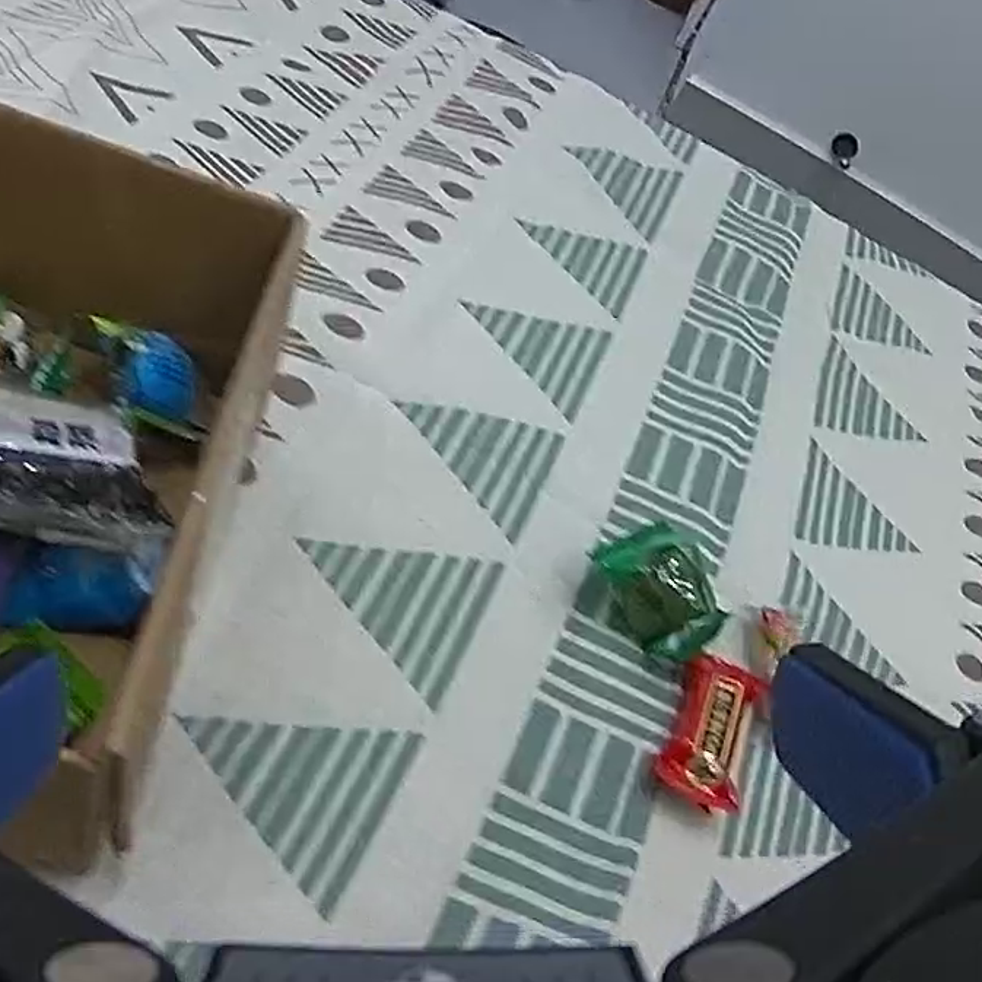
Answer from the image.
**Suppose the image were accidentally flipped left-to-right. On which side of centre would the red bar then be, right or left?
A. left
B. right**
A. left

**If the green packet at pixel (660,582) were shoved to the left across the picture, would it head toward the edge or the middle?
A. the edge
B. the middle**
B. the middle

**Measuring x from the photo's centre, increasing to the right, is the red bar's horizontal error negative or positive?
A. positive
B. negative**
A. positive

